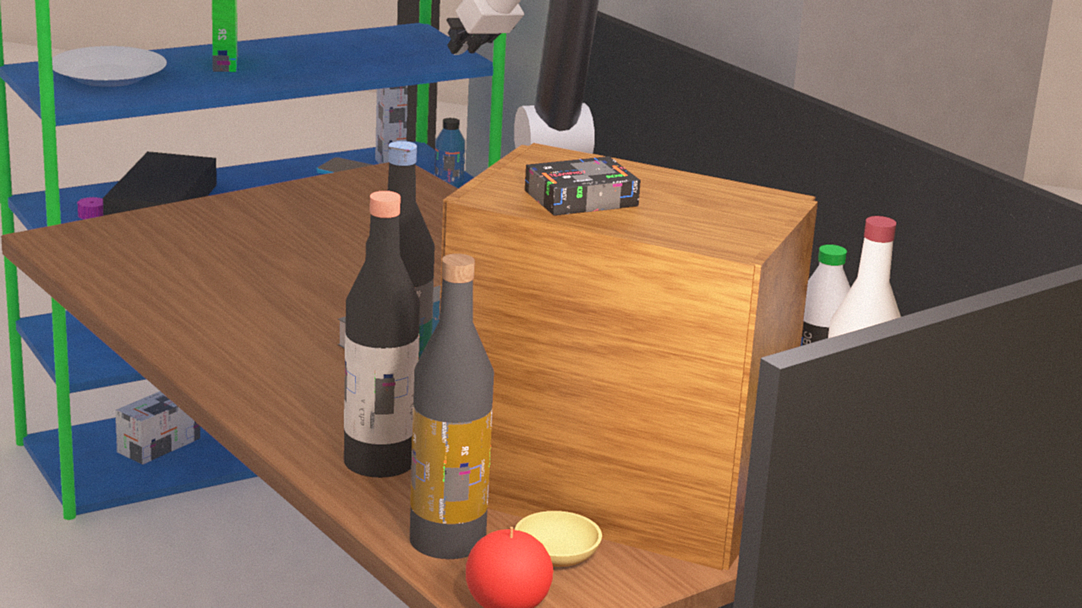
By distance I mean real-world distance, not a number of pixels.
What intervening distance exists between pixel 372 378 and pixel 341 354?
12.62 inches

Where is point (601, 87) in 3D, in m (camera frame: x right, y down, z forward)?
(0.095, -0.343, 3.043)

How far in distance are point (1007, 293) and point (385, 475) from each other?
781 millimetres

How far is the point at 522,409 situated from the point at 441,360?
0.461ft

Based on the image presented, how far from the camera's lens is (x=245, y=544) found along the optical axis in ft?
10.425

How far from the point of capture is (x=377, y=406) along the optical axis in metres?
1.984

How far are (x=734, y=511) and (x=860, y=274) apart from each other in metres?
0.284

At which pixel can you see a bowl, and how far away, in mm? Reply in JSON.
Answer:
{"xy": [563, 535], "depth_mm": 1917}

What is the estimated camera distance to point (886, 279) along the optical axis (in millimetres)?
1952

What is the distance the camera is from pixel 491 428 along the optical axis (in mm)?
1934

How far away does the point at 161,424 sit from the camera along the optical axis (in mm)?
3377

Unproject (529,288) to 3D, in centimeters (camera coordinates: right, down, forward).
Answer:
(-1.1, -1.5, 185.8)

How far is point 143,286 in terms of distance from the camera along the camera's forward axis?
243.4 cm

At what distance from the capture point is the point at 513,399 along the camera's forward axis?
6.269 ft

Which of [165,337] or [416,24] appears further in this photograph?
[416,24]

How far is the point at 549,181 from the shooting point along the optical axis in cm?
184.5

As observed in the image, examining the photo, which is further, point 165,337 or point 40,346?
point 40,346
